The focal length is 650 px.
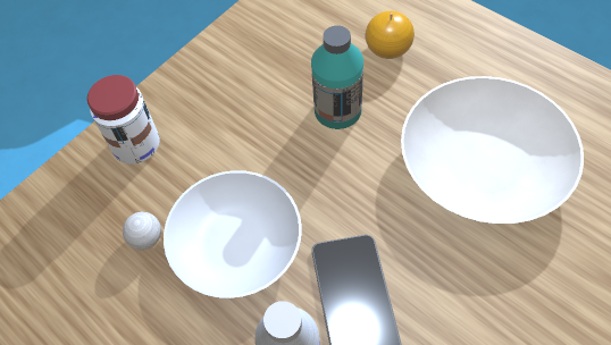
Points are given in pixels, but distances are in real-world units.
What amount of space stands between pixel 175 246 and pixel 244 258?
77mm

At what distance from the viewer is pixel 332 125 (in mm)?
803

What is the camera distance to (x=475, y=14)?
0.892m

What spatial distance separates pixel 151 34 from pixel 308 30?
37.14 inches

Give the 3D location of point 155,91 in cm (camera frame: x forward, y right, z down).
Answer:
(85.4, -20.0, -10.8)

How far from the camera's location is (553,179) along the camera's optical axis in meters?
0.740

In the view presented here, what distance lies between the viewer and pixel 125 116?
0.719 meters

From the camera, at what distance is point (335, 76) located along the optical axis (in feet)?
2.375

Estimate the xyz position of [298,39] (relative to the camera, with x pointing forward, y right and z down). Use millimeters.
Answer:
(887, -10, -182)

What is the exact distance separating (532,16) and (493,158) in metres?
1.046

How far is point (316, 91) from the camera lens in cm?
76.5

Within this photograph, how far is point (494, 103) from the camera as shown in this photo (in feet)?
2.605

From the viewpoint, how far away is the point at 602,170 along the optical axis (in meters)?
0.762

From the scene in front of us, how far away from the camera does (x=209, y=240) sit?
73.6 cm

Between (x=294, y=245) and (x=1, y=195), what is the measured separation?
1.052 metres

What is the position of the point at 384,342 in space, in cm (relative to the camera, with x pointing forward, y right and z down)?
(66.7, 7.8, 16.9)
